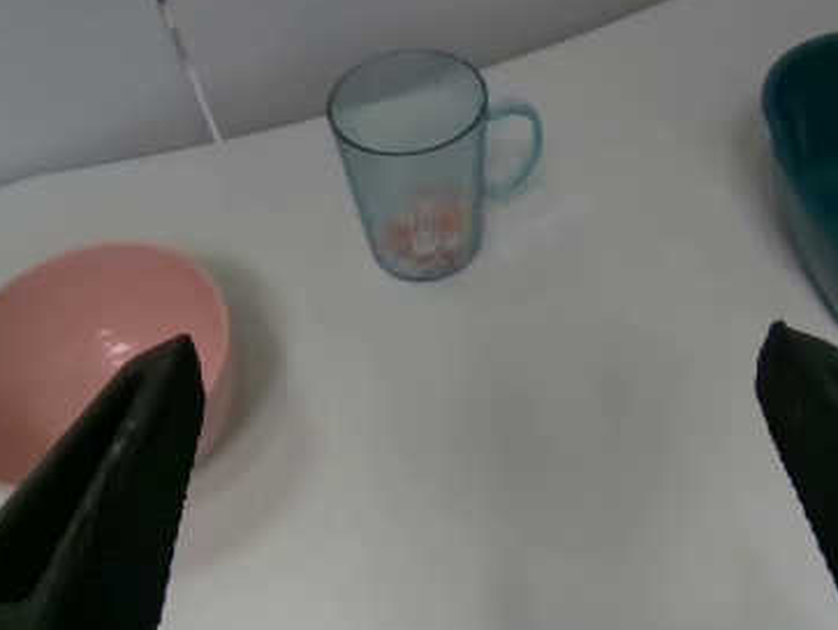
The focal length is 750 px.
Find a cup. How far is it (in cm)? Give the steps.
Position in the image: (413, 112)
Edge pixels: (365, 229), (474, 68)
Size in the image = sqrt((474 - 365)**2 + (229 - 68)**2) = 194 px
True size ~ 10.5 cm
Distance from the camera = focal length * true size / size in the image = 750 * 10.5 / 194 = 40.6 cm
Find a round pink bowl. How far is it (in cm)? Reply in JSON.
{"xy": [119, 295], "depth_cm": 42.3}
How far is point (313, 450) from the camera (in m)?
0.411
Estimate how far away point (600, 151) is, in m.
0.508
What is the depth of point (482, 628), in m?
0.352
